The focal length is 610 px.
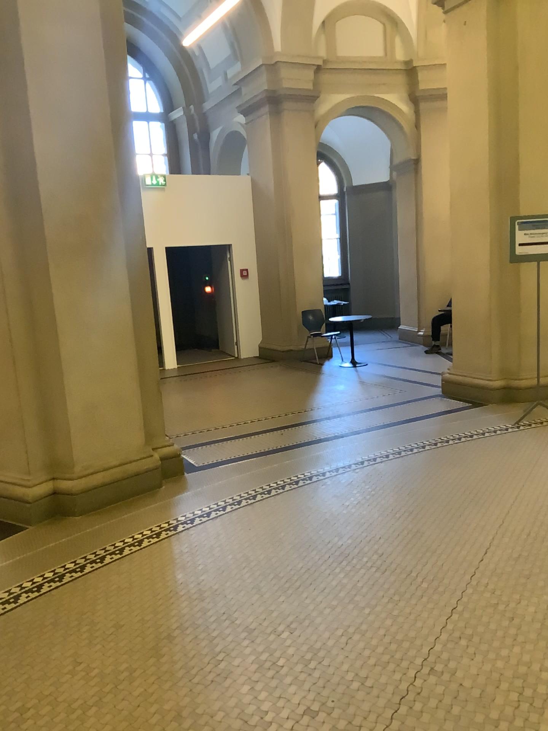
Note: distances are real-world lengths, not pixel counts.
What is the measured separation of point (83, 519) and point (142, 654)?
1.61 metres

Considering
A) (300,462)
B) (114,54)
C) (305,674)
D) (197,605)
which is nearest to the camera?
(305,674)

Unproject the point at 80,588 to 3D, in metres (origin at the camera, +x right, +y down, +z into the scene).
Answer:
(-0.97, 1.16, 3.04)

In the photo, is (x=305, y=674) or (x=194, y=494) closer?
(x=305, y=674)

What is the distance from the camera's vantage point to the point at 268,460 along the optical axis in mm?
4781

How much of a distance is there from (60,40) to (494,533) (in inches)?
155

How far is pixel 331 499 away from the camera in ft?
13.0

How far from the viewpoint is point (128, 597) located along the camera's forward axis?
2932 mm

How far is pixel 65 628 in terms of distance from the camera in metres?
2.70

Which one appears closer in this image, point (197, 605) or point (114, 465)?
point (197, 605)

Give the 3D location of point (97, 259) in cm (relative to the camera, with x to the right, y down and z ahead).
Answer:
(-119, -66, 410)

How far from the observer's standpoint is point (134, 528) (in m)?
3.70

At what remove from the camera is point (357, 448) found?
493 centimetres

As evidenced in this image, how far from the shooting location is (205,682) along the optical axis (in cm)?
228

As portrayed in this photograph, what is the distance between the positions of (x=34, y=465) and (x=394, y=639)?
2649 mm

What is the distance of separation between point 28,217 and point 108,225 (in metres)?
0.51

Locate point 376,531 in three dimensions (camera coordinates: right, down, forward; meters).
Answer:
(0.59, 0.99, 3.46)

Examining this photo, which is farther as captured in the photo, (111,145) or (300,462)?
(300,462)

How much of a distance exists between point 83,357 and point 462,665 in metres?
2.91

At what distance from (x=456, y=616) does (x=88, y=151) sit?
347 centimetres

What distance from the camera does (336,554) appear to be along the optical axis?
322cm

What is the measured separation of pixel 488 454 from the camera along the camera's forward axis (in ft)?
15.0

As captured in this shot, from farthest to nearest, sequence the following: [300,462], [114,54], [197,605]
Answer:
[300,462] > [114,54] > [197,605]
